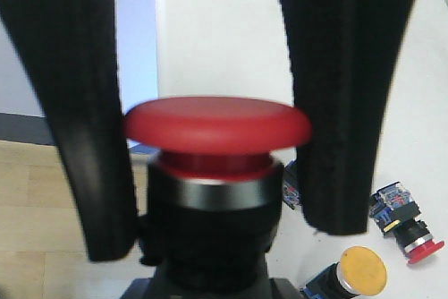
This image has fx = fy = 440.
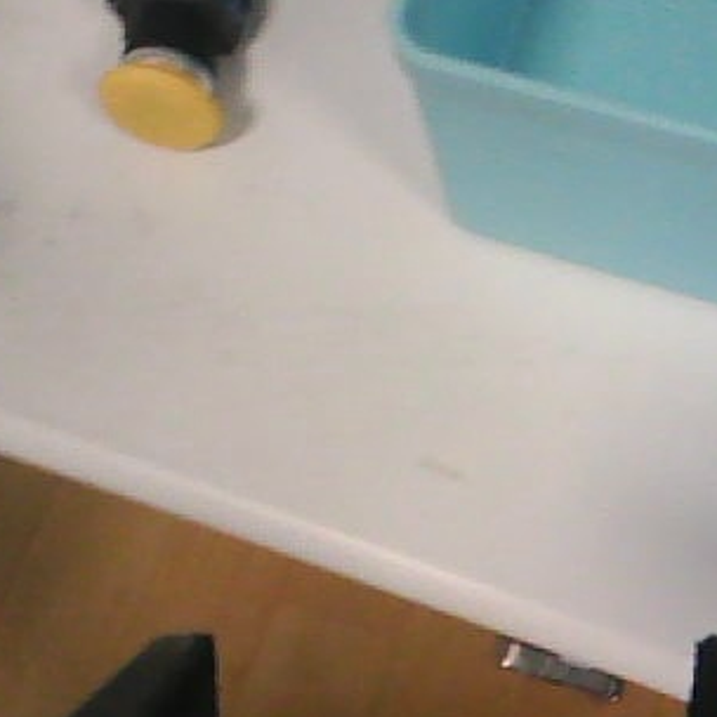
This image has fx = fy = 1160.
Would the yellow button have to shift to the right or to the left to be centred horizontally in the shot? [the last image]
right
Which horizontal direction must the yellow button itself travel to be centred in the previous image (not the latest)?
left
